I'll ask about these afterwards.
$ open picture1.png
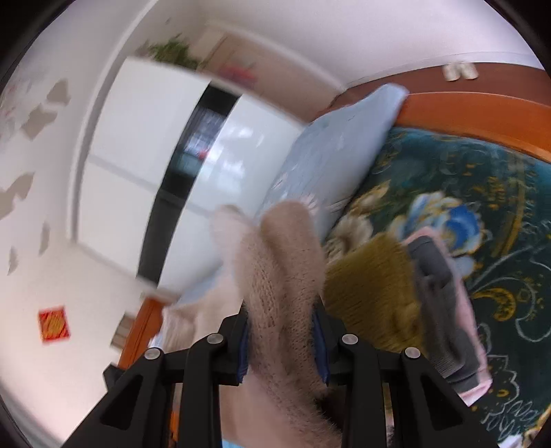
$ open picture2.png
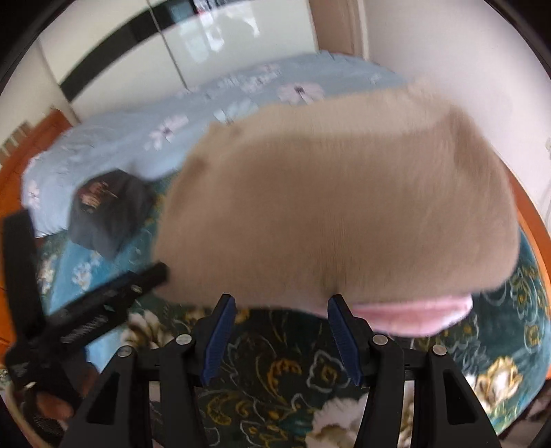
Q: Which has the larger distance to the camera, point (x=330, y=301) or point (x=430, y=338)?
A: Point (x=430, y=338)
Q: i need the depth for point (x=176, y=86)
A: About 1.08 m
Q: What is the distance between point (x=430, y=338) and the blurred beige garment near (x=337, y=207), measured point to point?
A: About 0.24 m
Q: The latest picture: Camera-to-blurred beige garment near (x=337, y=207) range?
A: About 0.13 m
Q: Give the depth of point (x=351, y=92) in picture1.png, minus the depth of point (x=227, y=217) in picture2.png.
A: 1.80 m
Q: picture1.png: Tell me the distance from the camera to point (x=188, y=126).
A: About 1.28 m
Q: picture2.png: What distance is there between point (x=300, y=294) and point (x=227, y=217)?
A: About 0.08 m
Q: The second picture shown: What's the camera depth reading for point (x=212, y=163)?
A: About 0.19 m
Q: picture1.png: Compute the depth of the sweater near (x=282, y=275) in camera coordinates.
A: About 0.11 m
